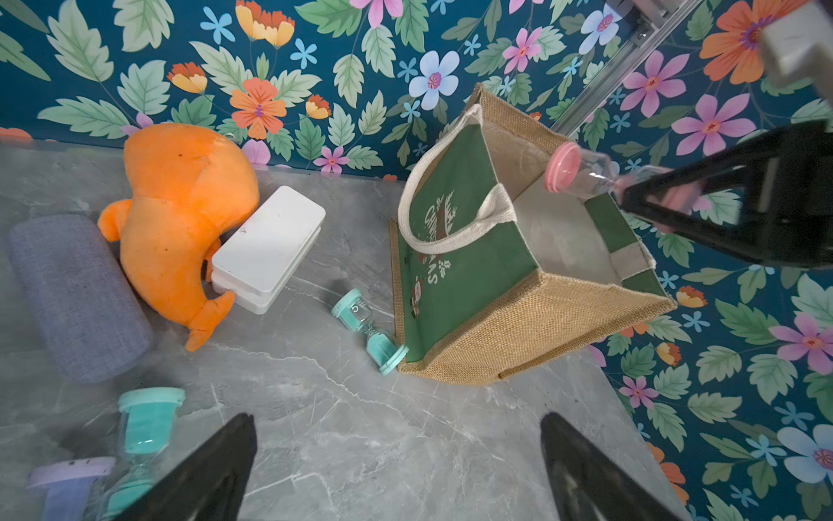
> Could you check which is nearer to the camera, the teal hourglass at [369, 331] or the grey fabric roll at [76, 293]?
The grey fabric roll
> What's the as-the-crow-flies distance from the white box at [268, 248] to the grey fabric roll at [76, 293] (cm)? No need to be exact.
About 15cm
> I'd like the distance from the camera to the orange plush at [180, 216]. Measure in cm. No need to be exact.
About 28cm
